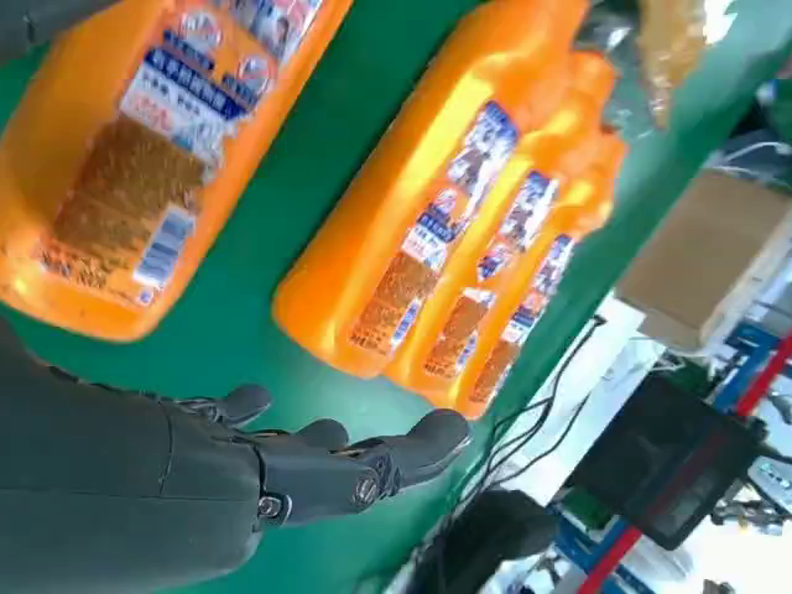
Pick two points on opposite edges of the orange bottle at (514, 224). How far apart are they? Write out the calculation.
Actual span: about 26.3 cm
Endpoints: (416, 393), (608, 63)
Apparent span = sqrt((608 - 416)^2 + (393 - 63)^2) = 382 px
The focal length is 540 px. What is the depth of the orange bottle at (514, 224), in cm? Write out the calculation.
Distance from the camera = focal length * actual span / apparent span = 540 * 26.3 / 382 = 37.2 cm
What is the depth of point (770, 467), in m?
3.003
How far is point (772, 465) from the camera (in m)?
2.996
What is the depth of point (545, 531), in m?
0.864
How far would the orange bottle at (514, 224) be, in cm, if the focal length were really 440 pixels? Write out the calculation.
Distance from the camera = focal length * actual span / apparent span = 440 * 26.3 / 382 = 30.3 cm
